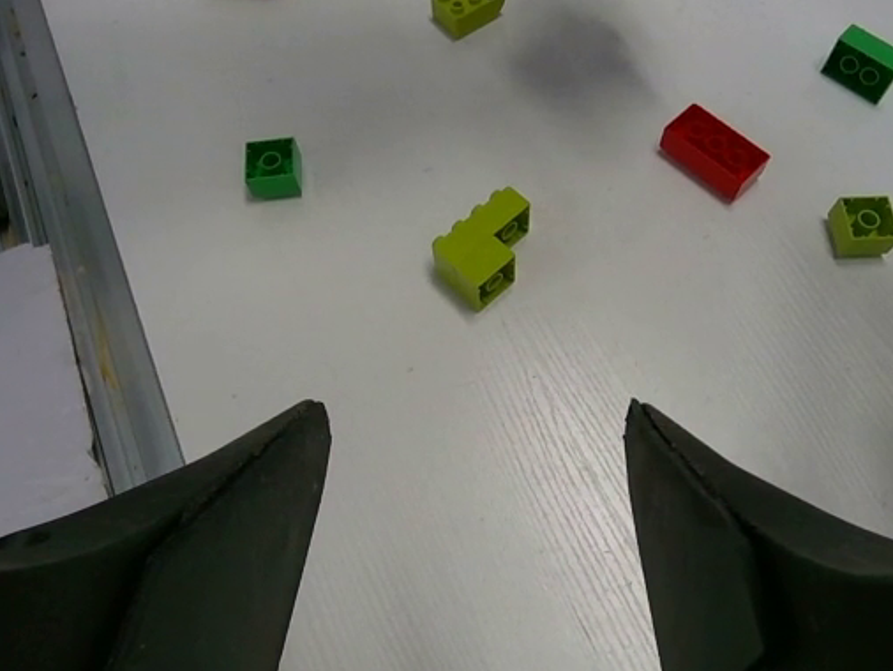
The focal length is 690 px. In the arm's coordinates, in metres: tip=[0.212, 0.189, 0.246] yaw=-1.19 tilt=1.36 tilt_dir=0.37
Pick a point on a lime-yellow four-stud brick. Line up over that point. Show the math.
Lime-yellow four-stud brick: pixel (466, 2)
Spot straight below the gripper: (483, 578)
Offset right in the image ≈ -0.019 m
Offset up in the image ≈ 0.400 m
Image right, in the arm's axes = (cos(yaw), sin(yaw)) = (cos(-1.19), sin(-1.19)) = (0.372, -0.928)
Image up, in the arm's axes = (-sin(yaw), cos(yaw)) = (0.928, 0.372)
Move = offset right × image right + offset up × image up = -0.019 × (0.372, -0.928) + 0.400 × (0.928, 0.372) = (0.364, 0.166) m
New position = tip + move = (0.212, 0.189) + (0.364, 0.166) = (0.576, 0.355) m
Length of the move = √(0.364² + 0.166²) = 0.400 m
Lined up already (within 0.02 m)? 0.400 ≥ 0.02, so no
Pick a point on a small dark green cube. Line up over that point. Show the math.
Small dark green cube: pixel (274, 170)
Spot straight below the gripper: (483, 578)
Offset right in the image ≈ -0.138 m
Offset up in the image ≈ 0.245 m
Image right, in the arm's axes = (cos(yaw), sin(yaw)) = (cos(-1.19), sin(-1.19)) = (0.372, -0.928)
Image up, in the arm's axes = (-sin(yaw), cos(yaw)) = (0.928, 0.372)
Move = offset right × image right + offset up × image up = -0.138 × (0.372, -0.928) + 0.245 × (0.928, 0.372) = (0.176, 0.219) m
New position = tip + move = (0.212, 0.189) + (0.176, 0.219) = (0.388, 0.408) m
Length of the move = √(0.176² + 0.219²) = 0.281 m
Lined up already (within 0.02 m)? 0.281 ≥ 0.02, so no
